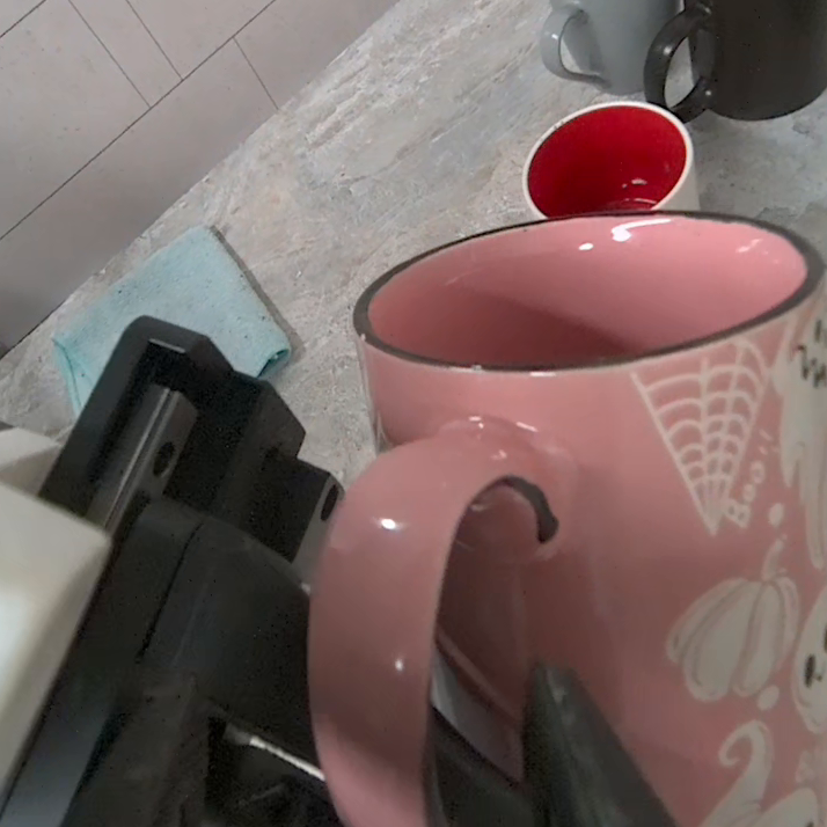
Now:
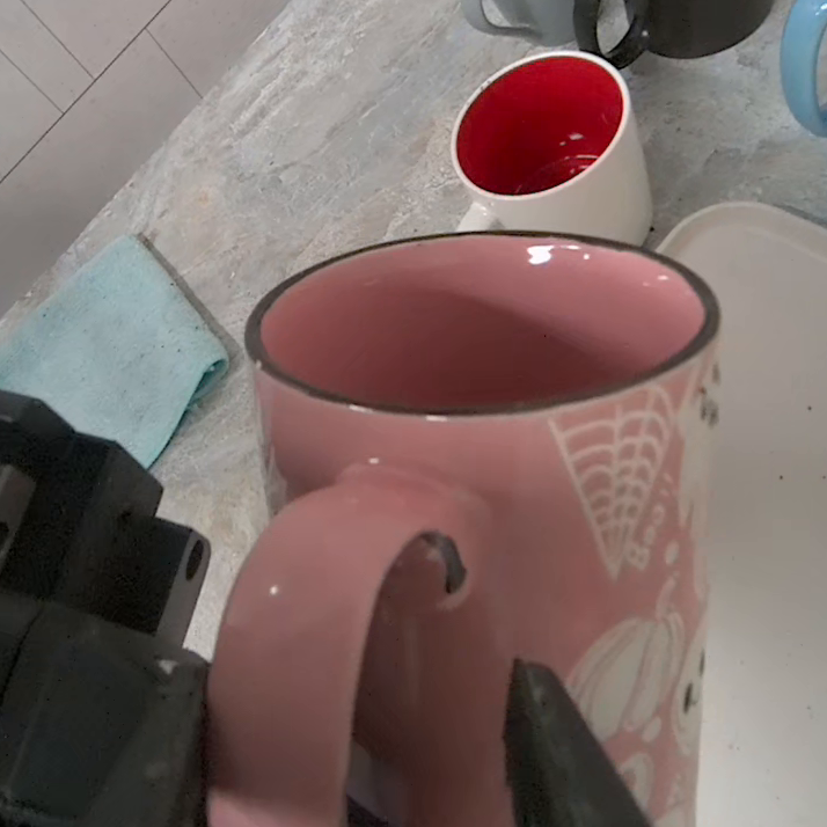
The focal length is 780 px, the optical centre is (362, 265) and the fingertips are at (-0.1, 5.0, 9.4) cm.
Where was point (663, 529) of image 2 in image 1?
[764, 488]
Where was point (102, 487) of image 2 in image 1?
[254, 422]
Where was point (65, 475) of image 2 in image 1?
[223, 408]
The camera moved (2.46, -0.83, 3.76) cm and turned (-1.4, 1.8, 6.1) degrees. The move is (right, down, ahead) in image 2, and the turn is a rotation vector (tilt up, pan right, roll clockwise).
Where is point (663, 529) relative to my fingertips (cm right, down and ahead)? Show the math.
Same point in image 1: (764, 488)
Lens distortion: small
Corrected for the turn = (764, 488) rotated by (1.4, -1.8, -6.1) degrees = (751, 423)
Disparity in y = 423 − 529 = -106 px
Pixels from centre = 423 − 265 = 158 px
Depth = (focal length × move down − pixels from centre × move ahead) / disparity = (780 × (-0.83) − 158 × 3.76) / (-106) = (-647.4 − 594.08) / (-106) = -1241.48 / (-106) = 11.7 cm
Right of the camera ≈ 4.5 cm
Down from the camera ≈ 3.7 cm
From the fingertips = (right, down, depth) − fingertips = (4.5, 3.7, 11.7) − (-0.1, 5.0, 9.4) = (4.6, -1.3, 2.3) cm
Would the fingertips close on that exact spot? no
